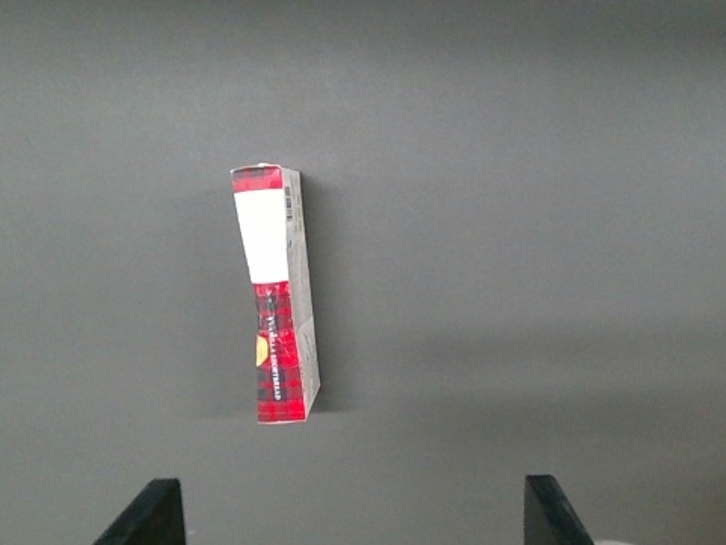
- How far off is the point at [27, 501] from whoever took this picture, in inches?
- 23.0 in.
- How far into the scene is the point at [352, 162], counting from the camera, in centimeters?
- 52.1 cm.
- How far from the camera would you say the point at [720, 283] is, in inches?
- 20.5 in.
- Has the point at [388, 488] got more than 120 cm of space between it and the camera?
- No.
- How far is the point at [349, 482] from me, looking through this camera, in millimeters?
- 566 mm.
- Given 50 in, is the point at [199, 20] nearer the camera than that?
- Yes.
